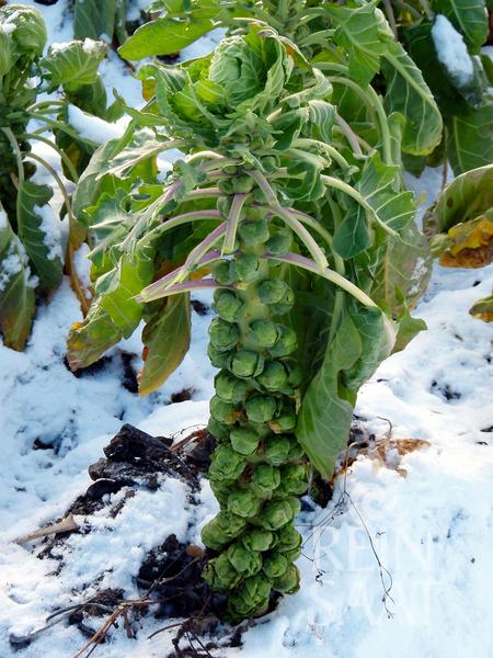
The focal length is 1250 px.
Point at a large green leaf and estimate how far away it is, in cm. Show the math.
Position in the image: (340, 386)
Opposite edges: (311, 461), (370, 312)
Apparent size = √((370 - 311)² + (461 - 312)²) = 160 px
Actual size ≈ 17.0 cm
Distance from the camera = focal length × actual size / apparent size = 1250 × 17.0 / 160 = 132.8 cm
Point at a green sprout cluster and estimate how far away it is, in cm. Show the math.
Position in the image: (255, 422)
Opposite edges: (245, 176), (255, 613)
Apparent size = √((255 - 245)² + (613 - 176)²) = 437 px
Actual size ≈ 46.4 cm
Distance from the camera = focal length × actual size / apparent size = 1250 × 46.4 / 437 = 132.7 cm
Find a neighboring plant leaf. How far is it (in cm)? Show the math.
Position in the image: (411, 101)
Opposite edges: (389, 41), (430, 152)
Apparent size = √((430 - 389)² + (152 - 41)²) = 118 px
Actual size ≈ 15.0 cm
Distance from the camera = focal length × actual size / apparent size = 1250 × 15.0 / 118 = 158.9 cm
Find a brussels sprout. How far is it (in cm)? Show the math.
Position in the image: (222, 530)
Opposite edges: (204, 542), (241, 517)
Apparent size = √((241 - 204)² + (542 - 517)²) = 45 px
Actual size ≈ 5.0 cm
Distance from the camera = focal length × actual size / apparent size = 1250 × 5.0 / 45 = 138.9 cm
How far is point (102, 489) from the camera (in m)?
1.57
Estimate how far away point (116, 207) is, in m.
1.25
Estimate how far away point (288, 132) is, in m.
1.18
